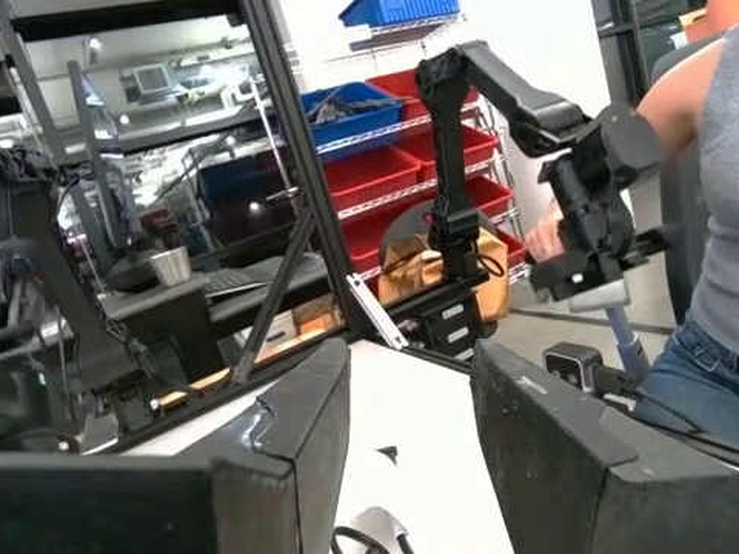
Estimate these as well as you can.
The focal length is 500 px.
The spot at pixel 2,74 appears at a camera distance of 216.3cm.
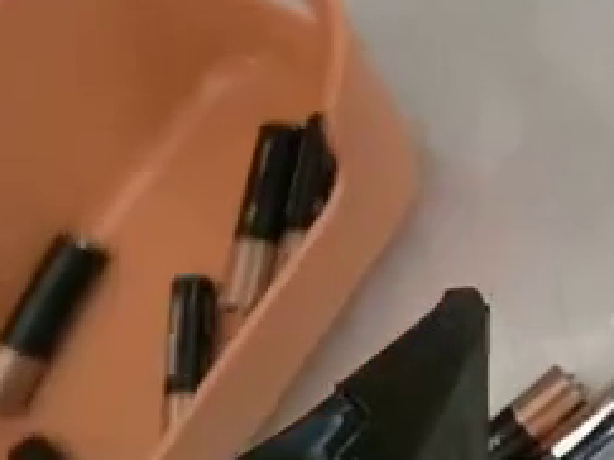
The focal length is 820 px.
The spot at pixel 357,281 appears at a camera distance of 19.8cm.
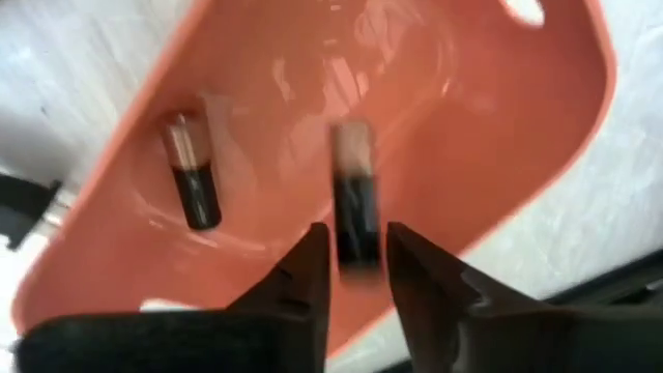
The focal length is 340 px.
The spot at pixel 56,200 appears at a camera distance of 13.3cm.
